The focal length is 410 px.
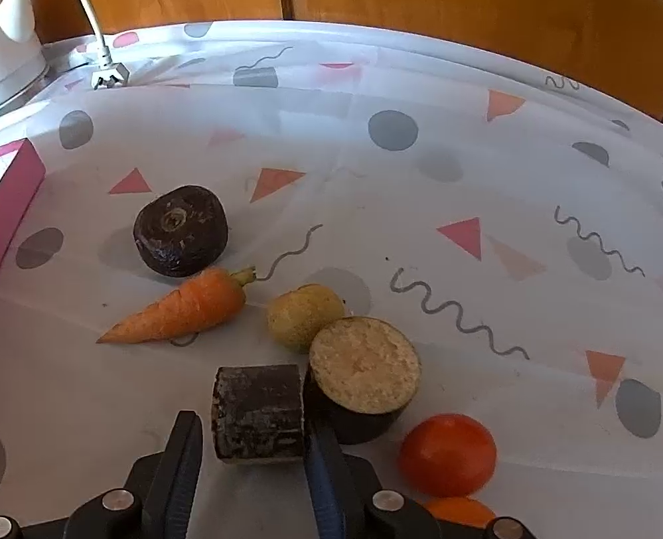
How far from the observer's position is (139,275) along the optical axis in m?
0.170

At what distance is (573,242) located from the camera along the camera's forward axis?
0.660 feet

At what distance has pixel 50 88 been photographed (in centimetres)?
34.6

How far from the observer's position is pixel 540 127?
0.748 feet

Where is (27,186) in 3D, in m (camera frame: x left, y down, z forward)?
(0.184, -0.058, 0.199)

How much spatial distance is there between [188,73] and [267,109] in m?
0.122

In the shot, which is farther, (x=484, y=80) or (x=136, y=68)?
(x=136, y=68)

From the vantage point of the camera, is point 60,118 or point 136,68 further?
point 136,68

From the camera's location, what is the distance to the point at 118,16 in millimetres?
357

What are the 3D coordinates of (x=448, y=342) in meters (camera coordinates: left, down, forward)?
(-0.048, 0.028, 0.159)

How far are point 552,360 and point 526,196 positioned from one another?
10.7cm

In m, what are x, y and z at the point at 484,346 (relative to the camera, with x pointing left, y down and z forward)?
(-0.063, 0.030, 0.158)

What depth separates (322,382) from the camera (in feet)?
0.379

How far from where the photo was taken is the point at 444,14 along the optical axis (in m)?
0.303

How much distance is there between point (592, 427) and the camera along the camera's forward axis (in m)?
0.133

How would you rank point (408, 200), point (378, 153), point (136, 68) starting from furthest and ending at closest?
point (136, 68) > point (378, 153) > point (408, 200)

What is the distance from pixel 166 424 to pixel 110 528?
0.249 feet

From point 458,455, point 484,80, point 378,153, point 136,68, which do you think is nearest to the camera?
point 458,455

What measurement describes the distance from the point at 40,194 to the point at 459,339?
9.90 inches

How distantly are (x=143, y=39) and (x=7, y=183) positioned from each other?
258 mm

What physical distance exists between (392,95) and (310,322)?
0.570 ft

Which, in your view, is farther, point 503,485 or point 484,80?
point 484,80

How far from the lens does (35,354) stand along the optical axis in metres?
0.138
